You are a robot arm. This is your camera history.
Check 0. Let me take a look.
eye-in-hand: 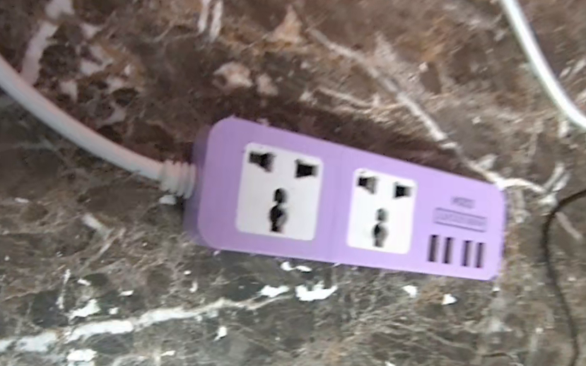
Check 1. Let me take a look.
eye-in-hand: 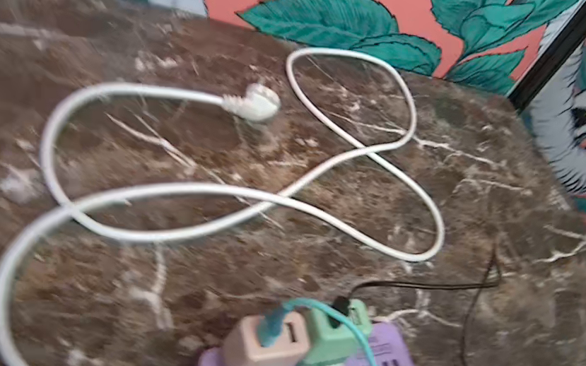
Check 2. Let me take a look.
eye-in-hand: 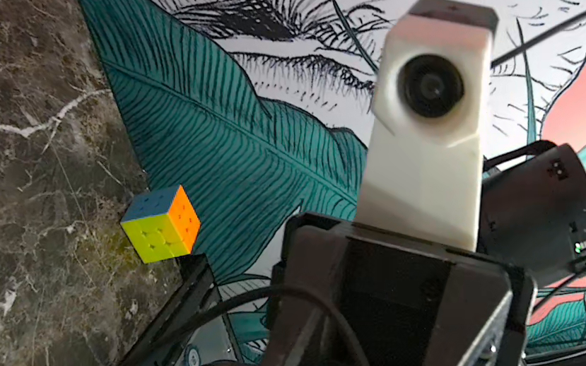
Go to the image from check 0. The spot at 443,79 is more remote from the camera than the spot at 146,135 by 5.6 cm.
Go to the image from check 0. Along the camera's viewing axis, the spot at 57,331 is 20.0 cm out.
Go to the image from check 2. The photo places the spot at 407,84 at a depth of 14.8 cm.
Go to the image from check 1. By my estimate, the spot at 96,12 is 52.4 cm from the camera.
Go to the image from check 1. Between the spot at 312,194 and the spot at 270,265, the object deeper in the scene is the spot at 312,194.
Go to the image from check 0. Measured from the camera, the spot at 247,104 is 23.2 cm away.
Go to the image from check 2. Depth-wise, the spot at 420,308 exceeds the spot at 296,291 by 2.4 cm.
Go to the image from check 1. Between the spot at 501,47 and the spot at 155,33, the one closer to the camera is the spot at 155,33.
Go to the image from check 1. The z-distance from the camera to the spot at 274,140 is 50.7 cm.
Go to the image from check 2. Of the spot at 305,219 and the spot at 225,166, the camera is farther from the spot at 225,166.
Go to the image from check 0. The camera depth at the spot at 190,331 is 21.6 cm.
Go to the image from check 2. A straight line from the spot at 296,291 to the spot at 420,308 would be 5.3 cm long.
